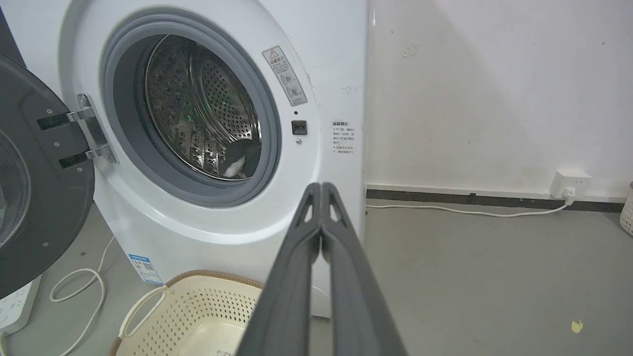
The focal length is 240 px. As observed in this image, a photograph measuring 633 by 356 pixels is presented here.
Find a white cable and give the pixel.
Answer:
[470,211]

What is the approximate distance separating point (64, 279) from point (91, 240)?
195 mm

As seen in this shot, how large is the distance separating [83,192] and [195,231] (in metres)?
0.22

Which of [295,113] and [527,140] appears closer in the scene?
[295,113]

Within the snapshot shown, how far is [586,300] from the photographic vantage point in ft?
1.92

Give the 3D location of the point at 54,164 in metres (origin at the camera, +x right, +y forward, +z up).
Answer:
(-0.482, 0.420, 0.053)

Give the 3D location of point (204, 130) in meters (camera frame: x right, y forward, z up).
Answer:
(-0.305, 0.648, 0.172)

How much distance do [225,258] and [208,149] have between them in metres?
0.30

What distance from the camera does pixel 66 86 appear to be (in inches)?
16.77

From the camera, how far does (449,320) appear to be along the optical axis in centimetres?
57.7

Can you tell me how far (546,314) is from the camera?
22.31 inches

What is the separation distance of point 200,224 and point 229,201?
108mm

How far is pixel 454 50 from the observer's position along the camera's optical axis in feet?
2.38

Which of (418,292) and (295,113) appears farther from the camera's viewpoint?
(418,292)

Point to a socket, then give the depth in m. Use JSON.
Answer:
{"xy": [570, 182], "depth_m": 0.820}

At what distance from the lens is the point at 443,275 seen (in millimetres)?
688

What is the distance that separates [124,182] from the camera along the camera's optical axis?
0.53 m

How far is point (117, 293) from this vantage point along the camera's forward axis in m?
0.69

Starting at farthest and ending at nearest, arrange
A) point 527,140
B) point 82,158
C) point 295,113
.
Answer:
point 527,140 > point 82,158 > point 295,113
